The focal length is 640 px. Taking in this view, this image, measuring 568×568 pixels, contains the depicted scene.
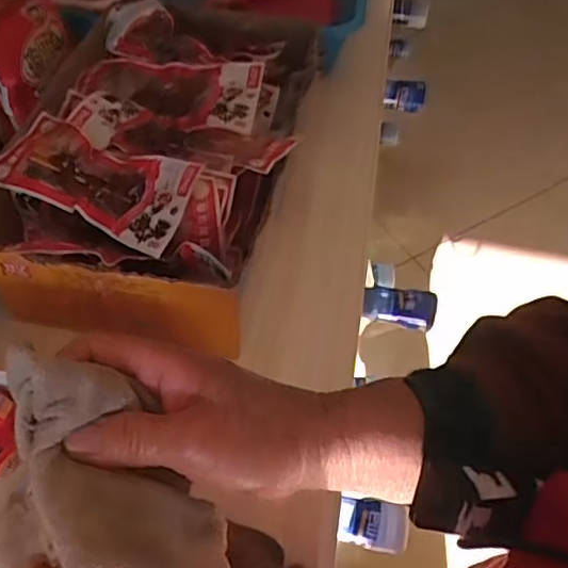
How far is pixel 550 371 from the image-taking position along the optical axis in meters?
0.33

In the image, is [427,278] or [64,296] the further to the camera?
[427,278]

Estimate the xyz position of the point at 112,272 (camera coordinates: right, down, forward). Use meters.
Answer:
(-0.133, -0.009, 0.487)

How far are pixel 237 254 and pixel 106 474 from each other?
1.021 feet

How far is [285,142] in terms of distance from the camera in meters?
0.57

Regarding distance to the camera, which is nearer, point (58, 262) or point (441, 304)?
point (58, 262)

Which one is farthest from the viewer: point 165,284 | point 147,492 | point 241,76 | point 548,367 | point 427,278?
point 427,278

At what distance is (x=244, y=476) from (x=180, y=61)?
0.48 meters

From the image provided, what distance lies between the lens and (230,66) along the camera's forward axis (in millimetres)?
617

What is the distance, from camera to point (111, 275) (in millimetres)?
490

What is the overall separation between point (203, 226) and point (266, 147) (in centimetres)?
9.5

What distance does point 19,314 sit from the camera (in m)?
0.56

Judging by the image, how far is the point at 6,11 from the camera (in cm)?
60.8

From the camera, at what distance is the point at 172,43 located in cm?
64.5

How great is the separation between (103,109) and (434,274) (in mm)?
1232

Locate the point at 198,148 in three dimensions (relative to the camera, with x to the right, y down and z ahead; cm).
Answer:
(-7.5, -11.8, 55.6)

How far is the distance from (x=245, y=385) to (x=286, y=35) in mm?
503

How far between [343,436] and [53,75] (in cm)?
52.7

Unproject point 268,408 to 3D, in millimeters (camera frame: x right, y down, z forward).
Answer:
(-8, 59, 299)

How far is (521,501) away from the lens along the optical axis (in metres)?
0.29

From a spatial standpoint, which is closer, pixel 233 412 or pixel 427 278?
pixel 233 412

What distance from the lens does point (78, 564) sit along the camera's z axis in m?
0.25

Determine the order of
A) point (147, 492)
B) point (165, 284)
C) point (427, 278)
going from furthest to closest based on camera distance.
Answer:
1. point (427, 278)
2. point (165, 284)
3. point (147, 492)
